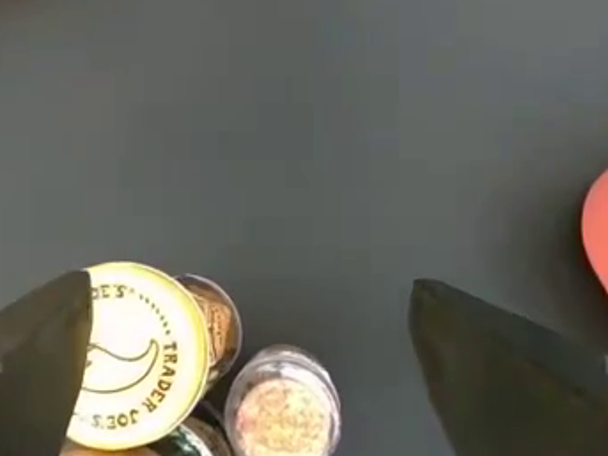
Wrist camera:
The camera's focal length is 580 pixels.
- Camera-to-surface at (57,158) range? (in centimetres) No need to be exact.
- 26 centimetres
- Tell me the distance between the camera and the surface at (350,345). (in centimetres) No need to be exact.
- 25 centimetres
- How much distance separates the camera from the surface at (339,185)? (in centimetres) No need to be exact.
- 26 centimetres
- If I'm looking through this camera, how far away is the surface at (585,47)? (in centimetres) No need to be exact.
- 27 centimetres
- Taking depth into account, what's the distance between the surface at (585,47) and the surface at (110,112)? (in centimetres) No need to be exact.
- 21 centimetres
